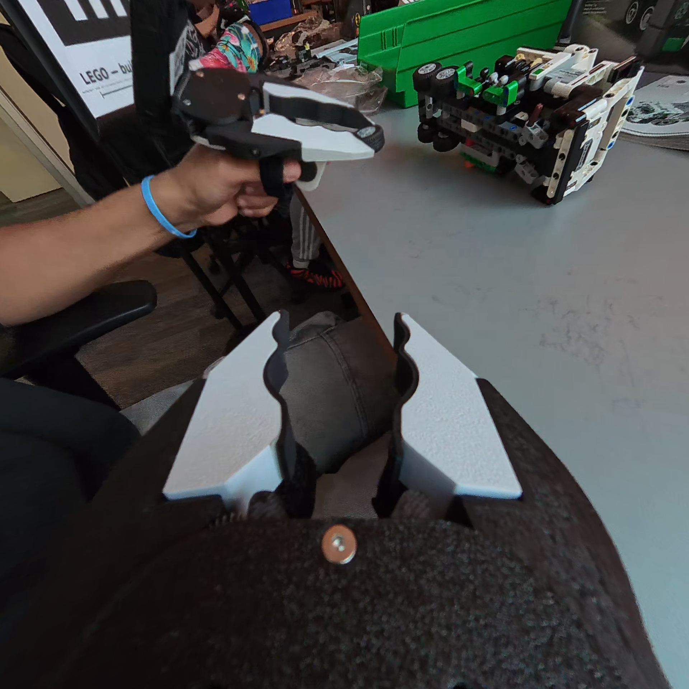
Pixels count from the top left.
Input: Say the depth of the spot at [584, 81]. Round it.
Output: About 22 cm.
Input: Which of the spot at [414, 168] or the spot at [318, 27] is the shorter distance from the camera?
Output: The spot at [414, 168].
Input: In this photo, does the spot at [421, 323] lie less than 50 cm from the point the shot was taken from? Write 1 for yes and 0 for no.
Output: 1
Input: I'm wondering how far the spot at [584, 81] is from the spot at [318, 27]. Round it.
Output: About 155 cm.
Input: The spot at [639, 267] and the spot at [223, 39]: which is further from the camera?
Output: The spot at [223, 39].
